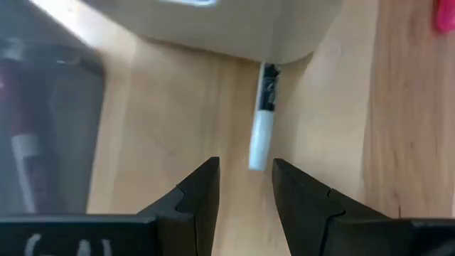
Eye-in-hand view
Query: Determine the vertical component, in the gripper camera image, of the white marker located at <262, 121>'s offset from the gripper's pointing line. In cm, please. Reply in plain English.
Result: From the hand camera's perspective, the white marker located at <262, 121> is offset from the gripper centerline by 1.8 cm up.
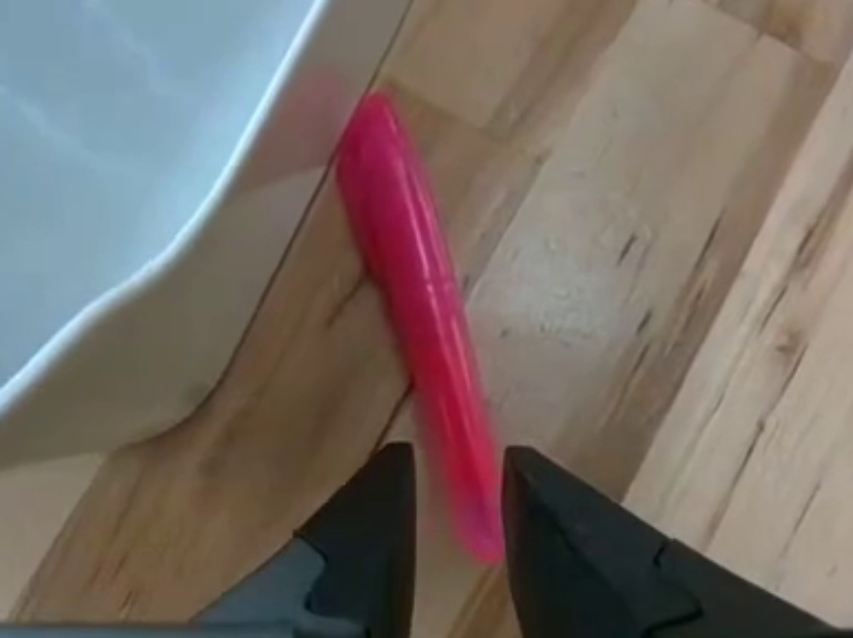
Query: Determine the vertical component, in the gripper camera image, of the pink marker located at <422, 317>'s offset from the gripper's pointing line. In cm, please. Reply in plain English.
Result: From the hand camera's perspective, the pink marker located at <422, 317> is offset from the gripper centerline by 1.7 cm up.
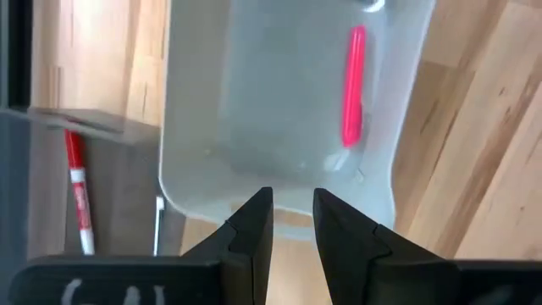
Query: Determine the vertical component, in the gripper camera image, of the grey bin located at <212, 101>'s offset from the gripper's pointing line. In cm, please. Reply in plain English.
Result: From the hand camera's perspective, the grey bin is offset from the gripper centerline by 2.2 cm up.
